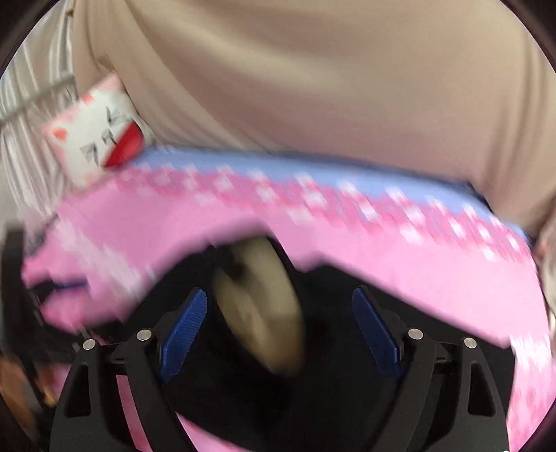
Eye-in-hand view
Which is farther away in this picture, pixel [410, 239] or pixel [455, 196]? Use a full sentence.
Comparing pixel [455, 196] and pixel [410, 239], the more distant object is pixel [455, 196].

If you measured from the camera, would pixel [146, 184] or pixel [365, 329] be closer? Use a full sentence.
In this photo, of pixel [146, 184] and pixel [365, 329], the one closer to the camera is pixel [365, 329].

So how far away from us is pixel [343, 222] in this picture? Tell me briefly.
Pixel [343, 222] has a depth from the camera of 34.4 centimeters.

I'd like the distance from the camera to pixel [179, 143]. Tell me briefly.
Pixel [179, 143] is at a depth of 61.7 centimeters.

